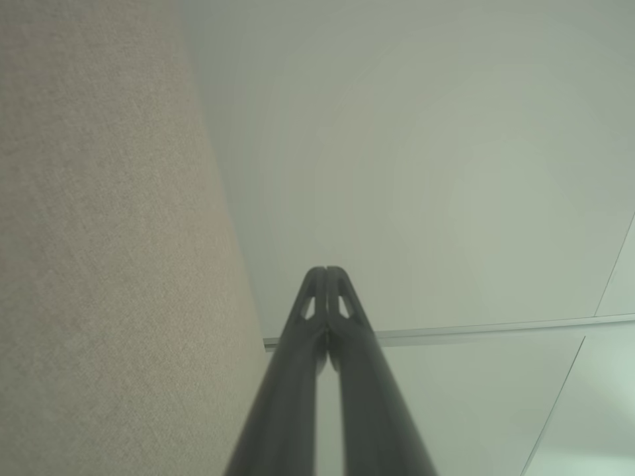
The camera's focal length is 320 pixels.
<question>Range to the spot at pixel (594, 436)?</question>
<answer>roughly 113.8 cm</answer>
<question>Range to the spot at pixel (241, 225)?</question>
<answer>roughly 82.6 cm</answer>
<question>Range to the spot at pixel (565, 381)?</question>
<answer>roughly 100.9 cm</answer>
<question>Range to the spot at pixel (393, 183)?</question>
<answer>roughly 75.6 cm</answer>
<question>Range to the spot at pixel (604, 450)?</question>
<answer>roughly 118.3 cm</answer>
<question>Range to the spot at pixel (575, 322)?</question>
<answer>roughly 90.3 cm</answer>
